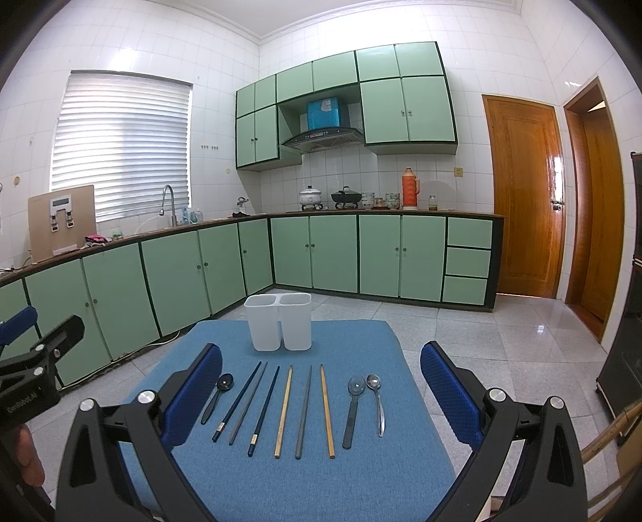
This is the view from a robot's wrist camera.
Operator: Camera-to-point column 150, row 194 range? Answer in m. Return JSON.
Robot: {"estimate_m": 1.72}
Operator: Camera distance of point column 326, row 82? Answer in m. Return JSON.
Robot: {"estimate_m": 1.84}
Operator: Give the depth of point column 516, row 298 relative to the camera. Answer in m. Return JSON.
Robot: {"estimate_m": 1.89}
Operator: point column 366, row 272 further from lens than point column 410, row 195
Return JSON.
Robot: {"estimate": true}
Operator: How far from the camera would you say point column 220, row 250 is? Answer in m. Return JSON.
Robot: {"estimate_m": 1.90}
Operator: Depth to point column 455, row 458, please. Answer in m. Return JSON.
Robot: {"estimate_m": 0.61}
